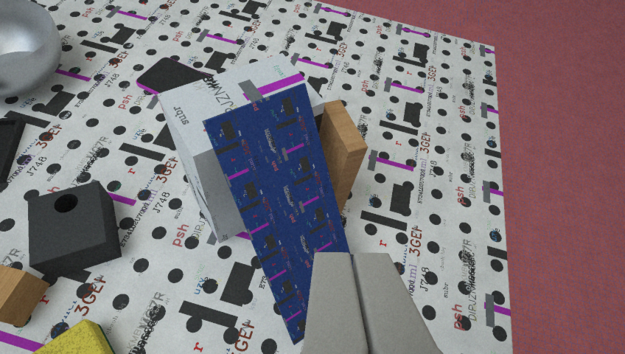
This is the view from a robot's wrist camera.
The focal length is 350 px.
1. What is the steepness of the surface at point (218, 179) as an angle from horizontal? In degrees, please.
90
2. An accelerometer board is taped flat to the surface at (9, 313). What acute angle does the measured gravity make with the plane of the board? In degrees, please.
0
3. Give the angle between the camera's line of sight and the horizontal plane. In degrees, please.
57
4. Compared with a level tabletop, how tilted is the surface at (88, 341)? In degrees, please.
0
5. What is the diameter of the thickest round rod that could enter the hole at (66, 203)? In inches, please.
0.9
